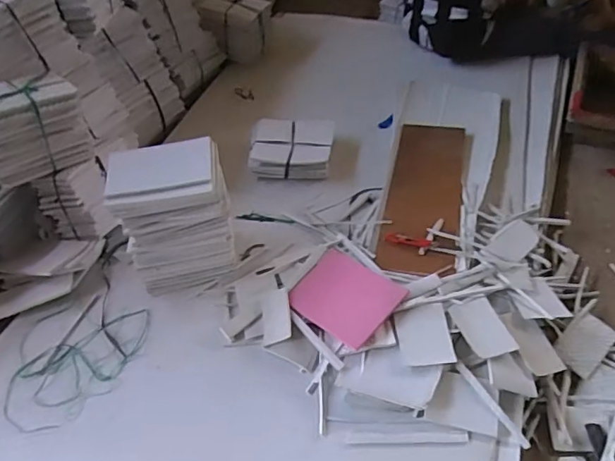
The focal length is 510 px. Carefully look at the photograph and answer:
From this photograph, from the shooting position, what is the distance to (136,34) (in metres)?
1.903

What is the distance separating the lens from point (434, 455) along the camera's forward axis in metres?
1.126

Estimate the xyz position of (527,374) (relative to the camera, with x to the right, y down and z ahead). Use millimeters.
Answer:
(529, 347, 1225)

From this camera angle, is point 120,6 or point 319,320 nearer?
point 319,320

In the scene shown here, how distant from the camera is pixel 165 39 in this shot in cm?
201.3

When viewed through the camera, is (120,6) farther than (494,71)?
No

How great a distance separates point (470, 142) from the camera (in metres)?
1.769

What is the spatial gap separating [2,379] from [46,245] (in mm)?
483

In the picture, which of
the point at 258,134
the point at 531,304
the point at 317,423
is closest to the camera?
the point at 317,423

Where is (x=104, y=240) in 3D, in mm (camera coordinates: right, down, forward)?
(-642, 32, 1605)

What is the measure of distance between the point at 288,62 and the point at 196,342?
1501mm

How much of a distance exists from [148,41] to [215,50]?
35.2 centimetres

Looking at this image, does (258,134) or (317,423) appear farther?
(258,134)

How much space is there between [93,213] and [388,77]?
1325 mm

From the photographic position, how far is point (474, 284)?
4.416 ft

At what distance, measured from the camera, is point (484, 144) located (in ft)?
5.755

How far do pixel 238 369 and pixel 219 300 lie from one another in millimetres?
215

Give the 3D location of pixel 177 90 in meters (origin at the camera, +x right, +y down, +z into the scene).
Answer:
(-0.536, -0.576, 2.095)

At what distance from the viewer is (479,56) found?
2.173 m

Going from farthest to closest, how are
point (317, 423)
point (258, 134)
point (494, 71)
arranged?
point (494, 71), point (258, 134), point (317, 423)

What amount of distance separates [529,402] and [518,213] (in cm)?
58.7

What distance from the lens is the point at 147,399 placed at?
1.250 meters

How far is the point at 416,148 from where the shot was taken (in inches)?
68.87
